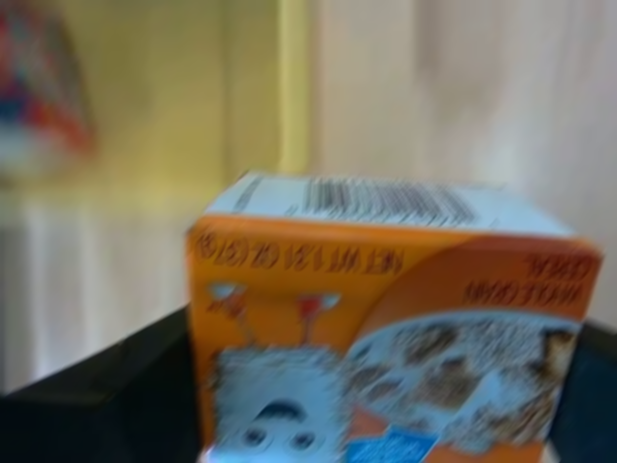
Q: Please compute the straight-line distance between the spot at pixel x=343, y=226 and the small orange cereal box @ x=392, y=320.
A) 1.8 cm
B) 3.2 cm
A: A)
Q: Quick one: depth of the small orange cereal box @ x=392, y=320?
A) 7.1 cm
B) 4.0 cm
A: A)
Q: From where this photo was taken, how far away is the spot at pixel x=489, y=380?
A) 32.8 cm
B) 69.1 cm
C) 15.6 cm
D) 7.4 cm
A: D)
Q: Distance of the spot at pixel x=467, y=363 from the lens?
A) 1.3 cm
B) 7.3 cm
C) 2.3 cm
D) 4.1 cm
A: B)
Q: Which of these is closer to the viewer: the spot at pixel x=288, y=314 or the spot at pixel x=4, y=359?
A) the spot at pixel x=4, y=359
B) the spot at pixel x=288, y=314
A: B)
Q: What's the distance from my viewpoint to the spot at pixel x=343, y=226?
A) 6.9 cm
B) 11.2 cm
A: A)
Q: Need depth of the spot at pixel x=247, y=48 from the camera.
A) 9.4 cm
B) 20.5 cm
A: B)
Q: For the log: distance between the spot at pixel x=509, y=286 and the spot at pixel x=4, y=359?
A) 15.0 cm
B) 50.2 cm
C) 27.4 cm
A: C)
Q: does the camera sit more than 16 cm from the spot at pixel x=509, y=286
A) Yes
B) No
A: B)
